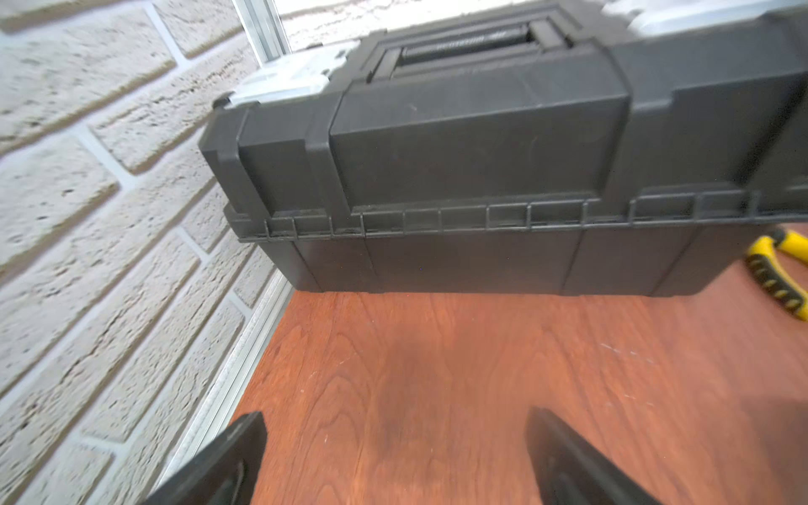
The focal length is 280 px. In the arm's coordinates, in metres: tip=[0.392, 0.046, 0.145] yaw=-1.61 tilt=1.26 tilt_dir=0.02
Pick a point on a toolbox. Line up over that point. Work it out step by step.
Toolbox: pixel (481, 153)
Where the gripper would land: (435, 492)
Offset right in the image ≈ 0.055 m
Offset up in the image ≈ 0.136 m
Image right, in the arm's axes = (cos(yaw), sin(yaw)) = (cos(-1.61), sin(-1.61)) = (-0.039, -0.999)
Image up, in the arm's axes = (-sin(yaw), cos(yaw)) = (0.999, -0.039)
Move = offset right × image right + offset up × image up = 0.055 × (-0.039, -0.999) + 0.136 × (0.999, -0.039) = (0.134, -0.060) m
Goal = tip + move = (0.392, 0.046) + (0.134, -0.060) = (0.526, -0.014) m
Distance to move = √(0.134² + (-0.060)²) = 0.147 m
Lined up before moving (within 0.02 m)? 0.147 ≥ 0.02, so no
